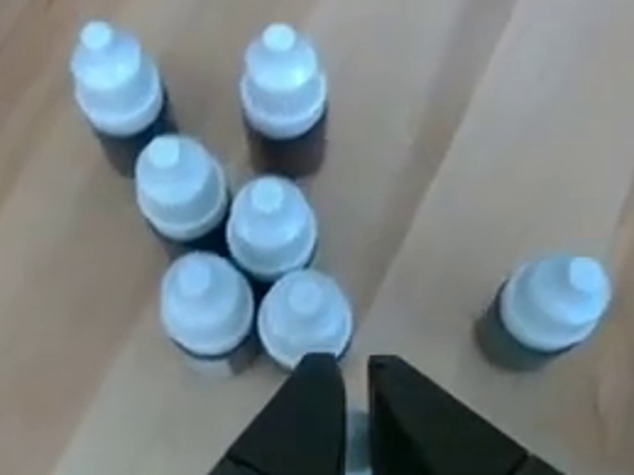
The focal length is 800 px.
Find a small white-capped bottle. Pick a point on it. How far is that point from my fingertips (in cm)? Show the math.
Where the fingertips would meet: pixel (369, 401), depth ≈ 10.9 cm
Small white-capped bottle: pixel (544, 314), depth ≈ 14.3 cm
Ahead = object depth - fingertip depth = 14.3 - 10.9 = 3.4 cm
Right of the fingertips ≈ 3.5 cm
Down from the fingertips ≈ -1.0 cm
Distance = √(ahead² + right² + down²) = √(3.4² + 3.5² + (-1.0)²) = 5.0 cm
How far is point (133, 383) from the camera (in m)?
0.179
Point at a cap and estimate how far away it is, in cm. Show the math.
Location: (282, 79)
Edges: (241, 82), (324, 82)
Span in pixels = 324 - 241 = 83 px
Actual span ≈ 1.7 cm
Distance = focal length · actual span / span in pixels = 800 · 1.7 / 83 = 16.4 cm
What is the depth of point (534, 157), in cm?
19.3
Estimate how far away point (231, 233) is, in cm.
15.3
